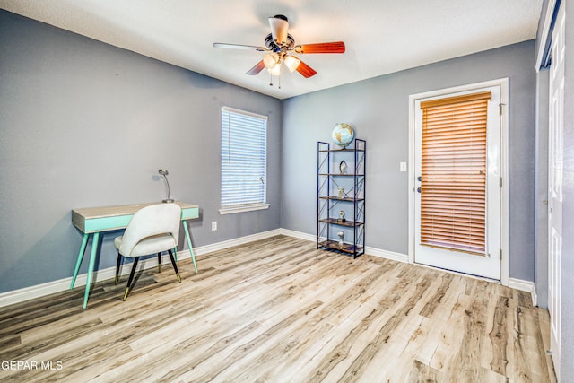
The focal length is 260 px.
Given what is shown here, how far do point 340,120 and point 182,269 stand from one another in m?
2.95

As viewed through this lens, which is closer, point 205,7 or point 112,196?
point 205,7

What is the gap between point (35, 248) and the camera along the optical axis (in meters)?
2.37

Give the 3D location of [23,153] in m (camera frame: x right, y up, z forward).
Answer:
(-2.32, 0.33, 2.30)

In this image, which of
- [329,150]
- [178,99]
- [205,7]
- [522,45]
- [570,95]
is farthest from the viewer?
[329,150]

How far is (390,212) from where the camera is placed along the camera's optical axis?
346 cm

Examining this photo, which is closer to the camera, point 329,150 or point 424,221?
point 424,221

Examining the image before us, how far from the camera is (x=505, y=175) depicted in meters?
2.65

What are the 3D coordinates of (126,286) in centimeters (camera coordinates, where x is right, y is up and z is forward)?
(-155, -92, 253)

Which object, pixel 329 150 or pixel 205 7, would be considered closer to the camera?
pixel 205 7

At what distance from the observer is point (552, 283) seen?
5.69 feet

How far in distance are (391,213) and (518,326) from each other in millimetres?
1698

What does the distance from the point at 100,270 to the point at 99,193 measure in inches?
31.8

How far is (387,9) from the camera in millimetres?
2117

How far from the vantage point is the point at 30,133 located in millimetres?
2330

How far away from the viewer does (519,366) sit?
5.03 feet

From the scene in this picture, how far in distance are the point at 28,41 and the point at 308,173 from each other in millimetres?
3487

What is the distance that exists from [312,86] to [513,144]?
102 inches

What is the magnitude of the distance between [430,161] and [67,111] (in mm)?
3874

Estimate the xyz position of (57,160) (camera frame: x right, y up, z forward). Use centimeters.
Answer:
(-217, 30, 248)

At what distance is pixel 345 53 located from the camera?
287cm

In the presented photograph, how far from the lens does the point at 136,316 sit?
6.81 feet

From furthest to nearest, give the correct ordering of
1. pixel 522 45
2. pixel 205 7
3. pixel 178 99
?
pixel 178 99 > pixel 522 45 > pixel 205 7
